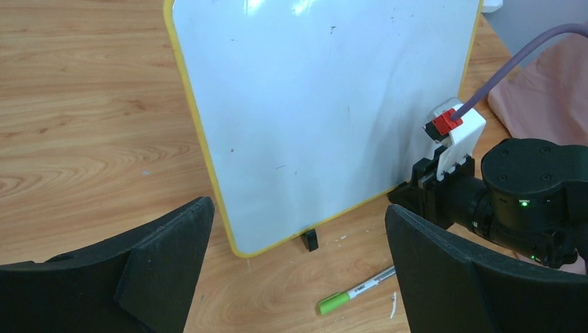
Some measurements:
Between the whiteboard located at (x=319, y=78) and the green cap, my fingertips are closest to the whiteboard.
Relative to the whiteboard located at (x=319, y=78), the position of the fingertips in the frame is lower.
